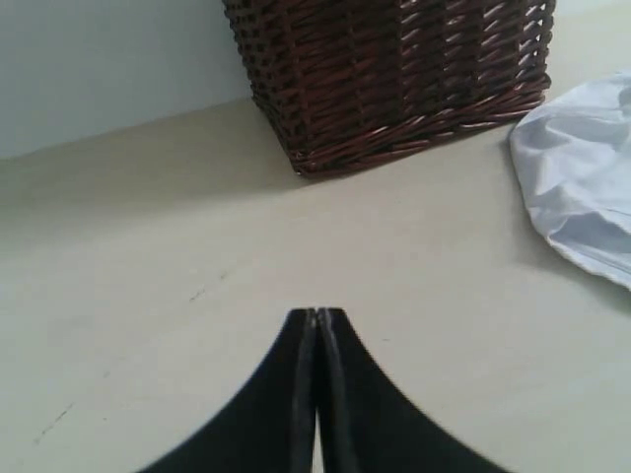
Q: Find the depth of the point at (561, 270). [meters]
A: 0.336 meters.
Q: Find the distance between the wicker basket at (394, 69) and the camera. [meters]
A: 0.421 meters.
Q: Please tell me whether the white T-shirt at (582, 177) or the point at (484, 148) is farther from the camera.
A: The point at (484, 148).
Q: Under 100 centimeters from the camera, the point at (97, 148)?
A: Yes.
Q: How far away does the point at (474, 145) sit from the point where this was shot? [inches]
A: 18.9 inches.
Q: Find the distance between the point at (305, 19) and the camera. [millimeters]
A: 378 millimeters.
